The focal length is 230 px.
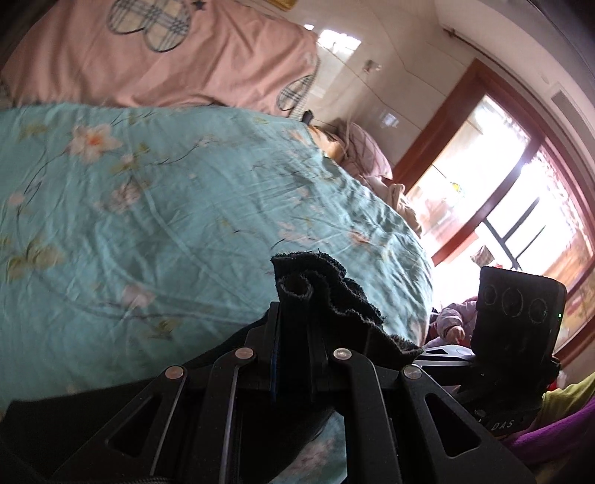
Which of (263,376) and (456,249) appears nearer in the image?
(263,376)

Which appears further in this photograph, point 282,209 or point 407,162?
point 407,162

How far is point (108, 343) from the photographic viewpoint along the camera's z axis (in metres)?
0.141

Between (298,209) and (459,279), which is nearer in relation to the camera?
(298,209)

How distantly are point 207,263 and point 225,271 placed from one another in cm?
2.3

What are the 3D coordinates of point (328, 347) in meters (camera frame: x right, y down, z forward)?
(0.015, 0.040, 0.089)

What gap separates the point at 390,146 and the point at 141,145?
182.3 centimetres

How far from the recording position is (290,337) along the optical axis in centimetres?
9.9

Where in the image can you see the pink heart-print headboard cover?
[179,60]

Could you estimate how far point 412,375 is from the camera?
6.5 centimetres

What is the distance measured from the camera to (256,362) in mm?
77

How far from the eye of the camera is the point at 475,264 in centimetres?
243.7

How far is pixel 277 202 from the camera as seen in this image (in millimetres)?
381

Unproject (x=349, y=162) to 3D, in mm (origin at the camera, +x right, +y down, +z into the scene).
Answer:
(390, -594, 1447)

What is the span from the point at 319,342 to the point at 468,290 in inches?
134.94

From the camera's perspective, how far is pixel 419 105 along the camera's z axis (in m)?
1.347

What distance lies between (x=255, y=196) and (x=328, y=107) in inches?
47.64

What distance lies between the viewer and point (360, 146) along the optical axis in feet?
4.619
